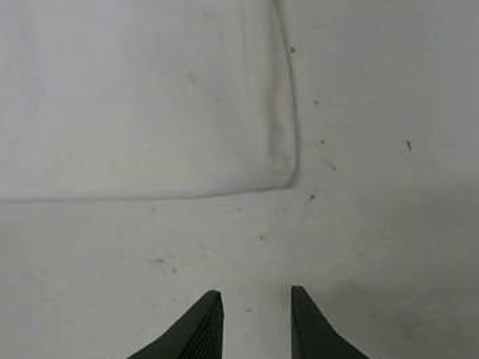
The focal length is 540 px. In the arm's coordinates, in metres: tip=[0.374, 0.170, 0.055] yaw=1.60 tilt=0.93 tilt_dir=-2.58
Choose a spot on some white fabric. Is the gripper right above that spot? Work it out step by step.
White fabric: pixel (36, 49)
Going straight down, the gripper lands at: (315, 281)
Gap right in the image ≈ -0.139 m
Gap up in the image ≈ 0.094 m
Image right, in the arm's axes = (cos(yaw), sin(yaw)) = (cos(1.60), sin(1.60)) = (-0.029, 1.000)
Image up, in the arm's axes = (-sin(yaw), cos(yaw)) = (-1.000, -0.029)
Move = gap right × image right + gap up × image up = -0.139 × (-0.029, 1.000) + 0.094 × (-1.000, -0.029) = (-0.090, -0.142) m
Target = tip + move = (0.374, 0.170) + (-0.090, -0.142) = (0.284, 0.028) m
Distance to move = √((-0.090)² + (-0.142)²) = 0.168 m
Lined up (within 0.02 m)? 0.168 ≥ 0.02, so no
